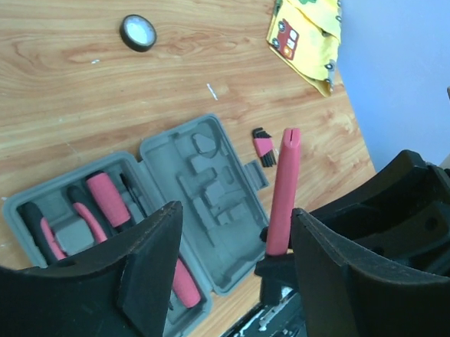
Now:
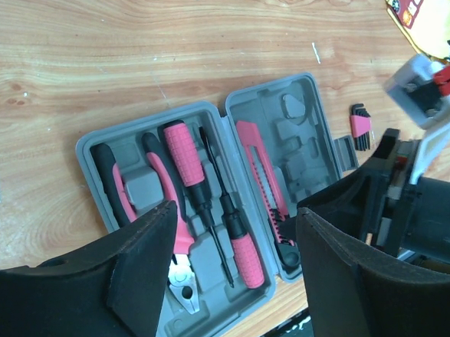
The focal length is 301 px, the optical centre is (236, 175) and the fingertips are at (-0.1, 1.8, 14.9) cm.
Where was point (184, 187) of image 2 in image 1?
[112, 228]
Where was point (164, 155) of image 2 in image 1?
[89, 203]
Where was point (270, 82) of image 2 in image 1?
[179, 126]
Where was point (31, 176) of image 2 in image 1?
out of view
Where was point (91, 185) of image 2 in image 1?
[21, 241]
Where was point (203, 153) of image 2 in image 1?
[126, 195]
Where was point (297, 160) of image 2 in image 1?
[214, 188]
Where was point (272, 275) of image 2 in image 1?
[207, 292]
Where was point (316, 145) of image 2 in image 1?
[230, 172]
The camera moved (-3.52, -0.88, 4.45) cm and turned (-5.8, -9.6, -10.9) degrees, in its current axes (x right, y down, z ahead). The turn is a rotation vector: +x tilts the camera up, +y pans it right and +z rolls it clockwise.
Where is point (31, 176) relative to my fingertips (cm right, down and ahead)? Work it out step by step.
In image 1: out of view, so can't triangulate
Depth by eye: about 21.8 cm
Right of the camera: about -15.2 cm
Down from the camera: about 0.1 cm
Offset = (right, down, depth) - fingertips = (-15.2, 0.1, 21.8) - (-0.1, 1.8, 14.9) = (-15.1, -1.7, 6.9) cm
If I closed now, would that point be between the fingertips? no
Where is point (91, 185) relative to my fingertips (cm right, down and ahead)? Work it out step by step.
In image 1: (21, 241)
Lens distortion: too large to triangulate
Depth by eye: about 22.1 cm
Right of the camera: about -10.8 cm
Down from the camera: about 0.8 cm
Offset = (right, down, depth) - fingertips = (-10.8, 0.8, 22.1) - (-0.1, 1.8, 14.9) = (-10.7, -1.0, 7.2) cm
If I closed now, would that point be between the fingertips? no
